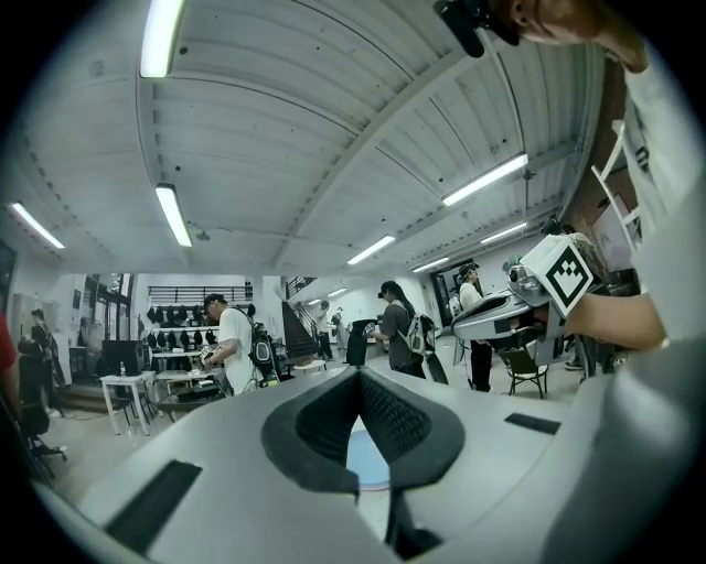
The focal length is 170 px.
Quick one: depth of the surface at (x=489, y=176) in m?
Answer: about 1.44m
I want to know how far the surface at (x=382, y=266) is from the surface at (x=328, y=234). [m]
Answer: about 2.36m
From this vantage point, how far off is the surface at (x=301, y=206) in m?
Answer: about 2.20m
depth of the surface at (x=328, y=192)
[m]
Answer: about 1.81m
